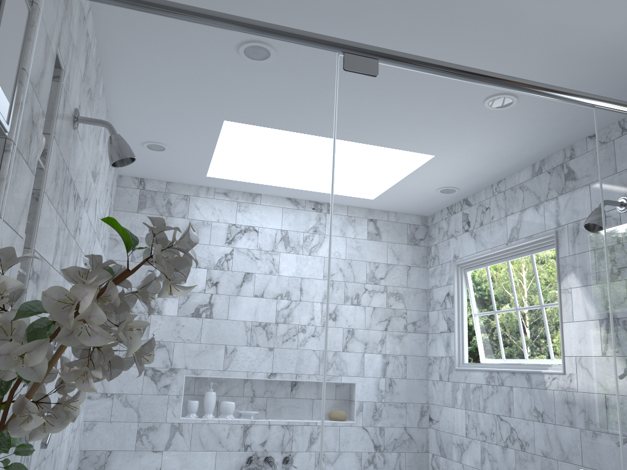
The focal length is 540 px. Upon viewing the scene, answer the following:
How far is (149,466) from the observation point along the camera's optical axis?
15.8 feet

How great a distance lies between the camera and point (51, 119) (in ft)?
15.9

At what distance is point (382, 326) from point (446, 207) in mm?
1674

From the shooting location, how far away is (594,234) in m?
5.08

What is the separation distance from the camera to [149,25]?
5.57m

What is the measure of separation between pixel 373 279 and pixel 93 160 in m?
3.19

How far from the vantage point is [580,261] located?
499 centimetres

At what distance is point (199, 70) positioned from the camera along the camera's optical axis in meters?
5.71

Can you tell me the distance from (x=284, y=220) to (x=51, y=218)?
2591 millimetres

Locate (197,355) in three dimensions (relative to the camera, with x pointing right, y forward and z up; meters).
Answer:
(-1.16, 5.44, -1.20)

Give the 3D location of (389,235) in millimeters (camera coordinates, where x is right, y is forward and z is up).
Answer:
(890, 6391, -4)

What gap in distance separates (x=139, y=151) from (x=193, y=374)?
102 inches

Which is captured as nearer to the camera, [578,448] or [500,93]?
[578,448]

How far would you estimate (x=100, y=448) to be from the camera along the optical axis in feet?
16.0

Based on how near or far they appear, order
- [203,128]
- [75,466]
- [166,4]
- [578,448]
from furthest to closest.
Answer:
[203,128] > [75,466] > [578,448] > [166,4]

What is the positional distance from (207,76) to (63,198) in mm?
1966

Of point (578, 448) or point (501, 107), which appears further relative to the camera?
point (501, 107)

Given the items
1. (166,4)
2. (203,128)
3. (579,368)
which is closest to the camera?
(166,4)

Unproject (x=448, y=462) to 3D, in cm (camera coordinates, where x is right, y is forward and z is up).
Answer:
(118, 476, -199)

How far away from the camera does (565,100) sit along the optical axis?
1.63 metres

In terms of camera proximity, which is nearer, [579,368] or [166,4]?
[166,4]

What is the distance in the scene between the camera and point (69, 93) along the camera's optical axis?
5071 millimetres

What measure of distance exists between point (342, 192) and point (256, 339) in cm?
203
